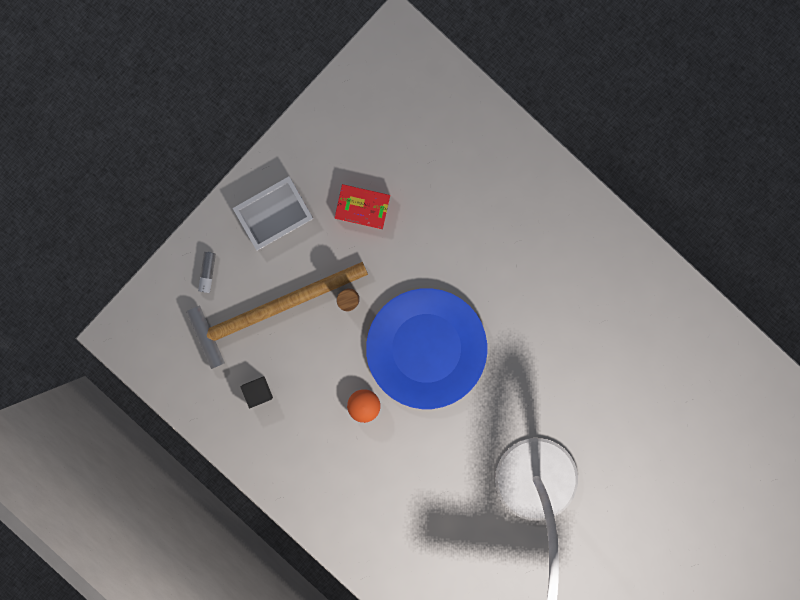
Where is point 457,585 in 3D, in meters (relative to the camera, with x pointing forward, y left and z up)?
(2.801, -0.101, -0.504)

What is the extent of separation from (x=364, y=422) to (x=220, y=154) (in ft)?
3.18

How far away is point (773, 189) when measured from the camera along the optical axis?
349.2 centimetres

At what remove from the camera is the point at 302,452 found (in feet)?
9.17

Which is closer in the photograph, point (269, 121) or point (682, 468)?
point (682, 468)

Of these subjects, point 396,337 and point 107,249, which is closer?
point 396,337

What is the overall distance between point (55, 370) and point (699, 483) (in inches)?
58.49

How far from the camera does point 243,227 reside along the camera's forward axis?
275.1cm

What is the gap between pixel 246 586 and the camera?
3076mm

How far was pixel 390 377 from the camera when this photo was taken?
277.7 centimetres

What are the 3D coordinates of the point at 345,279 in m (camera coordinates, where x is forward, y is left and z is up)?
(2.759, 0.095, 0.036)

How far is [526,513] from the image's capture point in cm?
277.8

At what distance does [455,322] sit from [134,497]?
0.71m

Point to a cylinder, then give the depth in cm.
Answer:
[348, 300], 270.3 cm

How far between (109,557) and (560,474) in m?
0.79

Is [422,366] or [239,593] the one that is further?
[239,593]

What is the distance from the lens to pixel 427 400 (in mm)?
2774

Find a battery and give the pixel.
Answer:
(207, 272)

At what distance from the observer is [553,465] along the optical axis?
2775 millimetres
